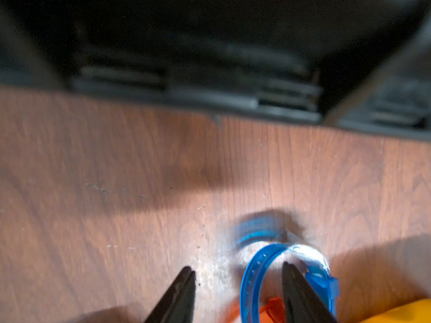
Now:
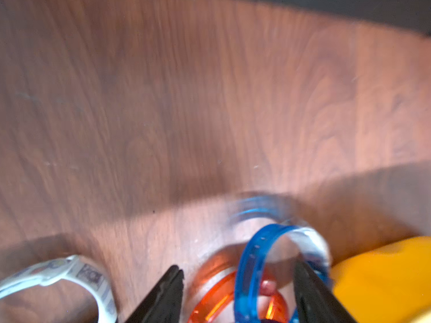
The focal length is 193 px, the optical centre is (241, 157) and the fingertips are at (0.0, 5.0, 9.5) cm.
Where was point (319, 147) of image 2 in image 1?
[347, 223]
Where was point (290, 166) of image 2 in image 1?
[321, 240]
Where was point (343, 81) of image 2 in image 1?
[373, 166]
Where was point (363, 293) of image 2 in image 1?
out of view
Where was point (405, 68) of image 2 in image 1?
[426, 153]
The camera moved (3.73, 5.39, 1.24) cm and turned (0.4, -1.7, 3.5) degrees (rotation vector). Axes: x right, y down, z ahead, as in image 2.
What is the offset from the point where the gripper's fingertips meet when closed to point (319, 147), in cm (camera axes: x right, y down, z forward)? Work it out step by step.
Match in image 1: (347, 223)
Lens distortion: small
With the camera's turn undone = (347, 223) rotated by (-0.4, 1.7, -3.5) degrees = (359, 219)
Shift in y = 219 - 147 = 72 px
Pixels from centre = 219 - 157 = 62 px
Depth = (focal length · move down - pixels from centre · move ahead) / shift = (193 · 5.39 - 62 · 1.24) / 72 = (1040.27 - 76.88) / 72 = 963.39 / 72 = 13.4 cm
Right of the camera = (x - centre x) · depth / focal length = (319 - 241) · 13.4 / 193 = 5.4 cm
Down from the camera = (y - centre y) · depth / focal length = (147 - 157) · 13.4 / 193 = -0.7 cm
From the fingertips = (right, down, depth) - fingertips = (5.4, -0.7, 13.4) - (0.0, 5.0, 9.5) = (5.4, -5.7, 3.9) cm
Would the fingertips close on that exact spot? no
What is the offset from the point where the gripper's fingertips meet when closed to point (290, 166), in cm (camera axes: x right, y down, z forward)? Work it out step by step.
Match in image 1: (321, 240)
Lens distortion: small
With the camera's turn undone = (321, 240) rotated by (-0.4, 1.7, -3.5) degrees = (333, 237)
Shift in y = 237 - 166 = 71 px
Pixels from centre = 237 - 157 = 80 px
Depth = (focal length · move down - pixels from centre · move ahead) / shift = (193 · 5.39 - 80 · 1.24) / 71 = (1040.27 - 99.2) / 71 = 941.07 / 71 = 13.3 cm
Right of the camera = (x - centre x) · depth / focal length = (290 - 241) · 13.3 / 193 = 3.4 cm
Down from the camera = (y - centre y) · depth / focal length = (166 - 157) · 13.3 / 193 = 0.6 cm
From the fingertips = (right, down, depth) - fingertips = (3.4, 0.6, 13.3) - (0.0, 5.0, 9.5) = (3.4, -4.4, 3.8) cm
Would the fingertips close on that exact spot? no
